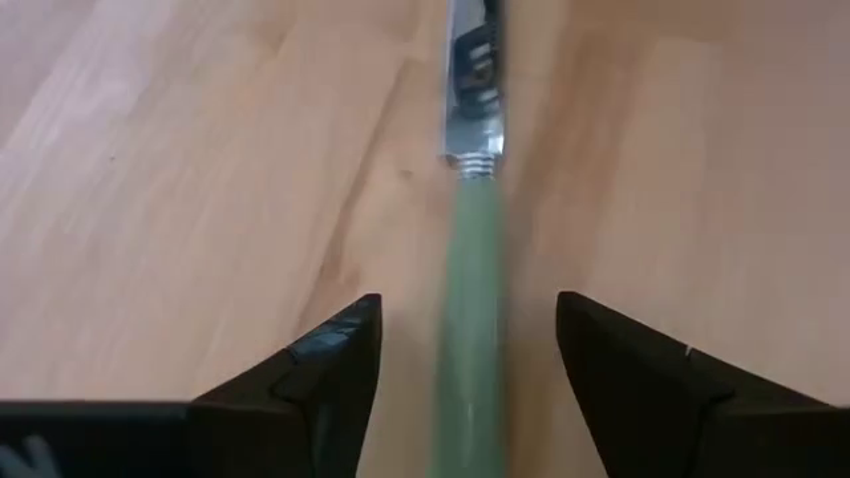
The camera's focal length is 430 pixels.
In the direction the gripper is pointing, how far off is the silver blade at column 473, row 85?
A) 1.7 inches
B) 0.8 inches
Answer: A
The distance from the gripper fingertips to the green-handled knife at column 468, row 417 is what?
A) 8.1 inches
B) 0.9 inches
C) 1.9 inches
D) 3.9 inches
Answer: B
Where does the silver blade at column 473, row 85 lie vertically with respect to the gripper's line of approach, according to the wrist camera?
A) 2.2 inches down
B) 2.2 inches up
Answer: B
